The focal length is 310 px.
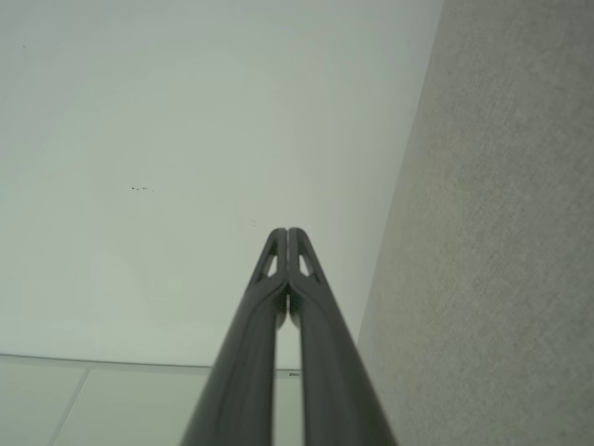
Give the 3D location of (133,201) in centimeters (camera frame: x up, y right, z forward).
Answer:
(4.9, -36.1, 65.3)

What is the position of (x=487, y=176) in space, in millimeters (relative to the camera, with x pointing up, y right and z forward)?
(30, 123, 197)

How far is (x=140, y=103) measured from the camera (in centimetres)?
54.1

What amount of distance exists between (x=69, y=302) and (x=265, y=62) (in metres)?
0.803

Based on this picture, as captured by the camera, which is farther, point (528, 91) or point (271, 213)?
point (271, 213)

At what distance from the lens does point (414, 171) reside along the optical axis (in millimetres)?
311

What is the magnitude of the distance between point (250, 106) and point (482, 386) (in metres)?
0.526

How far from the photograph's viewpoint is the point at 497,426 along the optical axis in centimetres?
19.1

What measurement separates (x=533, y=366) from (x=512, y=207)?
0.289 ft

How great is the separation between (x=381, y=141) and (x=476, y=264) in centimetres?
43.8

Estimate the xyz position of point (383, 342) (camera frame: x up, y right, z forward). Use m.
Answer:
(-0.159, 0.116, 0.407)

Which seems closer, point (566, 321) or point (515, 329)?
point (566, 321)

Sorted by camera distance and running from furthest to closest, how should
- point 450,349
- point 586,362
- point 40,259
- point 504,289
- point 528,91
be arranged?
point 40,259
point 450,349
point 504,289
point 528,91
point 586,362

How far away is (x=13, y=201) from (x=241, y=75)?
58.1cm

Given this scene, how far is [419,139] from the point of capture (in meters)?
0.303

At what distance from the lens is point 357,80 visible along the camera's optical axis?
53.6 cm

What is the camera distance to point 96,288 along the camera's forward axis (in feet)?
2.518

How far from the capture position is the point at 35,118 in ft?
1.762

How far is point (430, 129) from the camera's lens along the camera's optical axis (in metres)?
0.273

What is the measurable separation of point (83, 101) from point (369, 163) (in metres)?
0.561

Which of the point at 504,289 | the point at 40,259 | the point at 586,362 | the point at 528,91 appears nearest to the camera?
the point at 586,362

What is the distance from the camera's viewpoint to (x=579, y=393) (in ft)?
0.457

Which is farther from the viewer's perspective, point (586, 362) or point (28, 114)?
point (28, 114)
